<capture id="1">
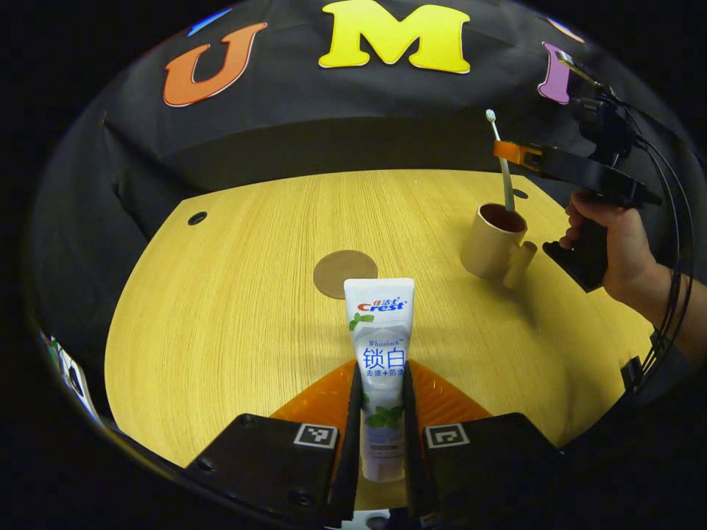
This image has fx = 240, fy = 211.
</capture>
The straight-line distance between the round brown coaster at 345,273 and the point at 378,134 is 19.8 inches.
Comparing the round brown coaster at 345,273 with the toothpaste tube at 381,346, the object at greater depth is the round brown coaster.
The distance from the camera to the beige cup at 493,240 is 11.5 inches.
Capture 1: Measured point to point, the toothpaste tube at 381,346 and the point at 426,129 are 27.7 inches apart.
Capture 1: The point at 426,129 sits 22.4 inches from the camera.
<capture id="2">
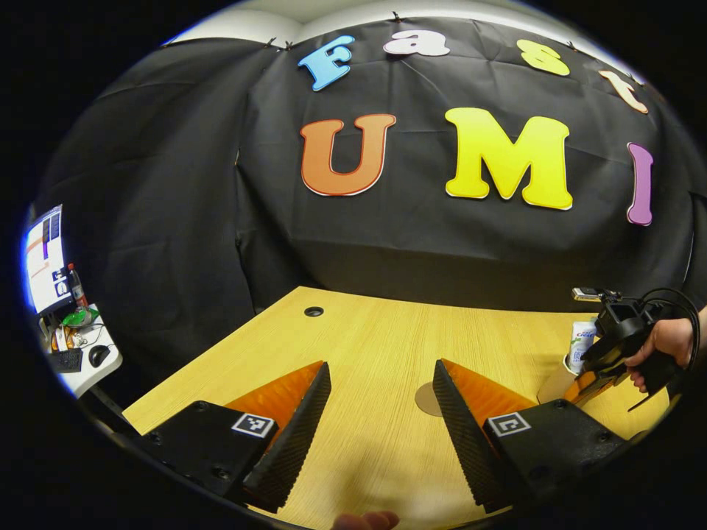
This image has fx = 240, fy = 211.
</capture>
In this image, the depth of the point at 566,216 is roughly 17.6 inches.
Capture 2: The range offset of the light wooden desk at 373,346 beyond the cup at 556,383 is 9.9 inches.
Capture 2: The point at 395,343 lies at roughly 19.9 inches from the camera.
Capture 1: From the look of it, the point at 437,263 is 14.6 inches from the camera.
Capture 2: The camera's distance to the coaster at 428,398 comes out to 12.8 inches.
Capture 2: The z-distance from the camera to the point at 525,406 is 2.6 inches.
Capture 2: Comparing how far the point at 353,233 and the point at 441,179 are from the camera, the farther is the point at 353,233.
